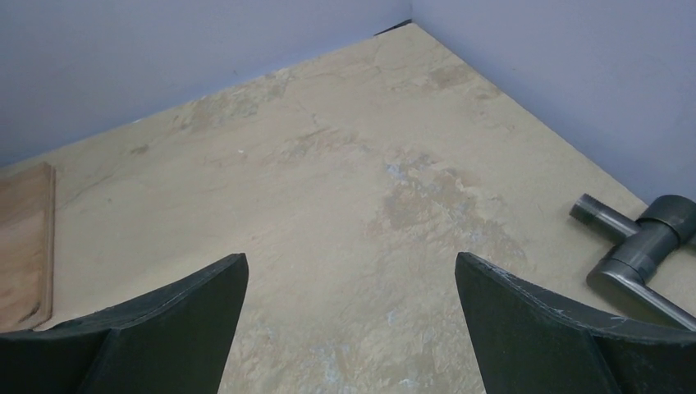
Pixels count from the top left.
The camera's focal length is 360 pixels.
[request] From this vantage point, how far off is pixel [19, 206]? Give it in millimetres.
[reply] 371 mm
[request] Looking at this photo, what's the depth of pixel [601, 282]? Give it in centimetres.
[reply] 22.9 cm
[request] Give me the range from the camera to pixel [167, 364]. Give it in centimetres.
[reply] 8.4 cm
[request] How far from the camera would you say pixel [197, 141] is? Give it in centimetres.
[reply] 41.4 cm
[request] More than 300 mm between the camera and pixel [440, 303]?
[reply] nope
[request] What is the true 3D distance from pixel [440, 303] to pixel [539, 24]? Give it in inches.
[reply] 10.1 in
